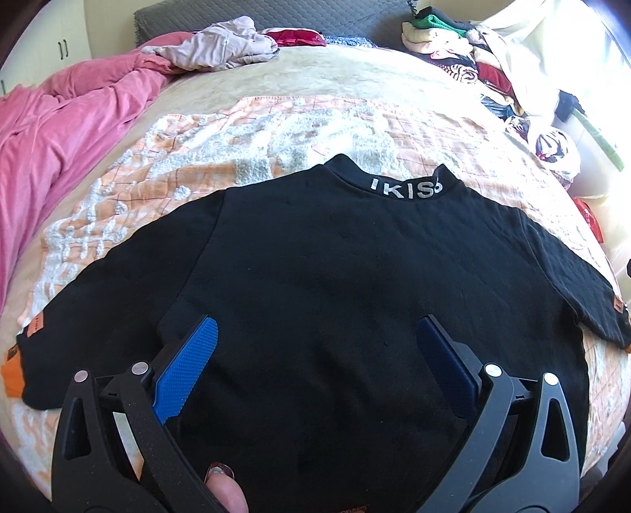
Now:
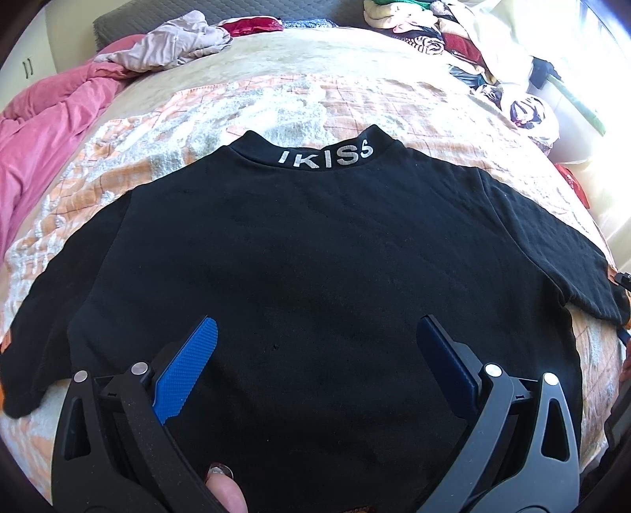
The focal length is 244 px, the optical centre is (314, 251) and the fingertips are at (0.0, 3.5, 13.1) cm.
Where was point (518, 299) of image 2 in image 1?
[543, 317]
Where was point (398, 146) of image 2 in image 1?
[461, 186]
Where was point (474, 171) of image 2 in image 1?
[515, 211]
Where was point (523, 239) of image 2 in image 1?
[549, 270]
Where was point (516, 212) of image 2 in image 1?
[544, 247]
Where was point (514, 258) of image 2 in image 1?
[542, 284]
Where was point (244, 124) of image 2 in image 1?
[325, 144]
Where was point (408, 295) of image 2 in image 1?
[472, 307]
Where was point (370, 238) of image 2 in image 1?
[445, 261]
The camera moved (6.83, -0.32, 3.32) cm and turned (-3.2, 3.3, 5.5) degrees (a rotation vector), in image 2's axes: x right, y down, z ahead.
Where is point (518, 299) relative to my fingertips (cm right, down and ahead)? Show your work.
Same point in image 1: (543, 317)
Lens distortion: too large to triangulate
Depth ~ 14.3 cm
Right of the camera ~ 16.5 cm
Down from the camera ~ 3.9 cm
From the fingertips = (right, down, depth) - fingertips = (16.5, 3.9, 14.3) - (0.0, 3.5, 13.1) = (16.5, 0.4, 1.2) cm
Between the fingers? no
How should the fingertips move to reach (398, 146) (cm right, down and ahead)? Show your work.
Same point in image 1: (461, 186)
Lens distortion: too large to triangulate
Depth ~ 22.2 cm
Right of the camera ~ 8.6 cm
Down from the camera ~ -10.7 cm
From the fingertips = (right, down, depth) - fingertips = (8.6, -10.7, 22.2) - (0.0, 3.5, 13.1) = (8.6, -14.2, 9.1) cm
Between the fingers? no
